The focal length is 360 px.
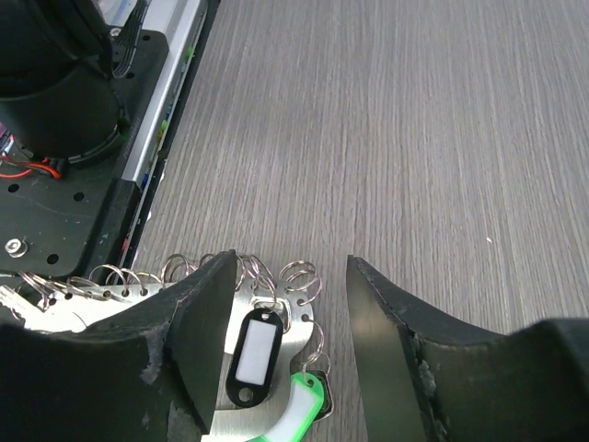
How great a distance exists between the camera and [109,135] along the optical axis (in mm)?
223

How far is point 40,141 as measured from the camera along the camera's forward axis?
0.198 m

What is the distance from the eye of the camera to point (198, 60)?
0.282 metres

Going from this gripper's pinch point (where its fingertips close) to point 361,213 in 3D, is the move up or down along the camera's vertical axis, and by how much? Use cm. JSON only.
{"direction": "up", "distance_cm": 2.3}

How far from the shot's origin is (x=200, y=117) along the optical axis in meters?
0.257

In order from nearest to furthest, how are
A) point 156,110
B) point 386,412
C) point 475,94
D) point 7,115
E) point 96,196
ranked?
point 386,412, point 7,115, point 96,196, point 156,110, point 475,94

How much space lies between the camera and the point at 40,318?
0.185 m

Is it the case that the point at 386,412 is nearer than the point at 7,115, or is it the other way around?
the point at 386,412

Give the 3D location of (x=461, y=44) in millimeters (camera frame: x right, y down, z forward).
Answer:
(142, -150, 305)

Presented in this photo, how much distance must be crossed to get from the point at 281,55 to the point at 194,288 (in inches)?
9.43

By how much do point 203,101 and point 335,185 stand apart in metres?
0.116

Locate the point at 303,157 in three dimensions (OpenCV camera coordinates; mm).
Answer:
(5, -43, 247)

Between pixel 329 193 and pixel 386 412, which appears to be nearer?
pixel 386 412

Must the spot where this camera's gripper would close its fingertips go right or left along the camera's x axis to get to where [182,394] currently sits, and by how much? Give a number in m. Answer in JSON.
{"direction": "left", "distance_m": 0.023}

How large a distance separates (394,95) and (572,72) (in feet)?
0.524

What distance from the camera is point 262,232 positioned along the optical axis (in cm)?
22.2

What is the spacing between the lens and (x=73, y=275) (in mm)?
197

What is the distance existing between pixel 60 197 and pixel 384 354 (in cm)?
21.1

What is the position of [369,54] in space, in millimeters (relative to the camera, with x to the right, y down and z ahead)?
(60, -136, 294)

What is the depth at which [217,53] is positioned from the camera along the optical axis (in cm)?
28.5

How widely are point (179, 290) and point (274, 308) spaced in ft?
0.330

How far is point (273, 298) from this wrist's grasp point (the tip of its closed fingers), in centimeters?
5.5

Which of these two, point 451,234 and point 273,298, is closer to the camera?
point 273,298

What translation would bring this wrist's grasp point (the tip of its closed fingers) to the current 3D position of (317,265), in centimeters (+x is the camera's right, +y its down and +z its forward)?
(1.5, 0.9, 6.5)

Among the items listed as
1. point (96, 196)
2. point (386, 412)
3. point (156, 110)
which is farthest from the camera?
point (156, 110)

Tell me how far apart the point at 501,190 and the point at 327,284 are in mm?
139

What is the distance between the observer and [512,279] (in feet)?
0.713
